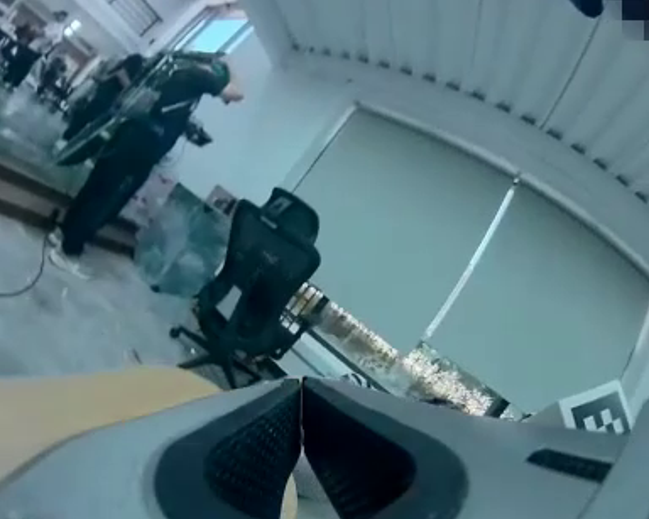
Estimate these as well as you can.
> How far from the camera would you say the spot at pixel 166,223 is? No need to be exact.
It's 180 cm away.
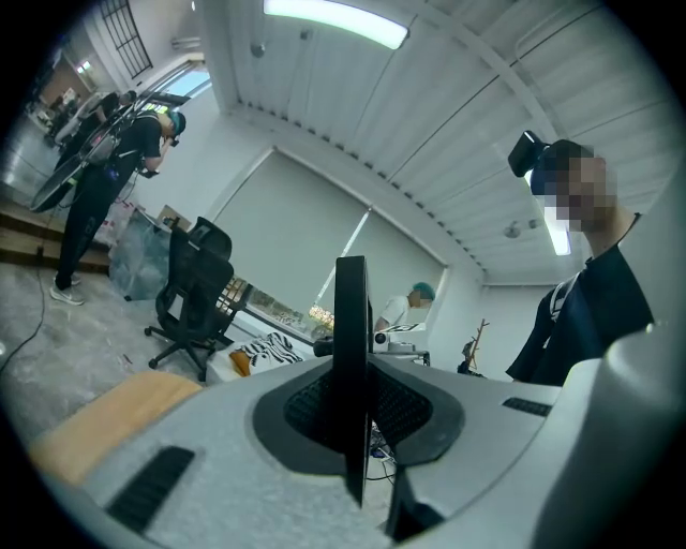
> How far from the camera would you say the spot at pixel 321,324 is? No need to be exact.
It's 208 cm away.
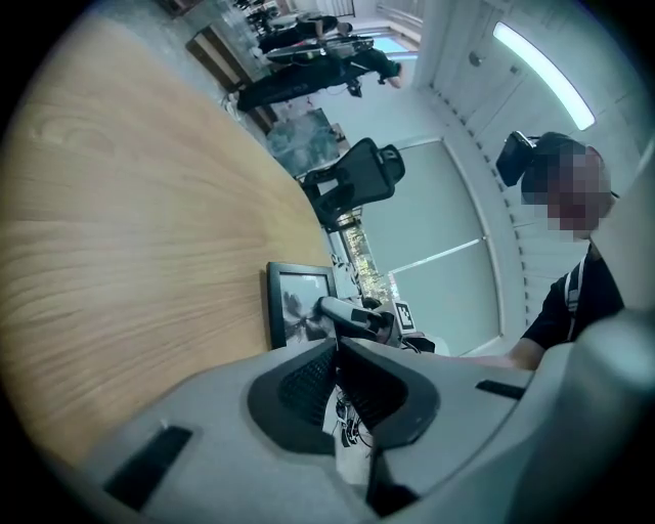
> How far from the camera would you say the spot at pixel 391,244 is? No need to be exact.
It's 207 cm away.
